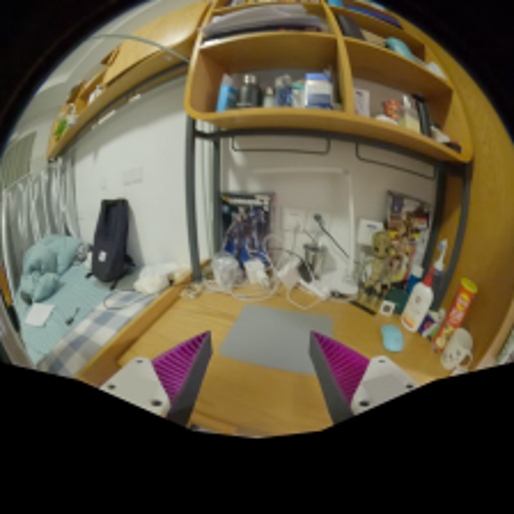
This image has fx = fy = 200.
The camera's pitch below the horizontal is 25 degrees.
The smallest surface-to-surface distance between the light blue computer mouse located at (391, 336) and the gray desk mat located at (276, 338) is 0.143 m.
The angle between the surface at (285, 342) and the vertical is 90 degrees.
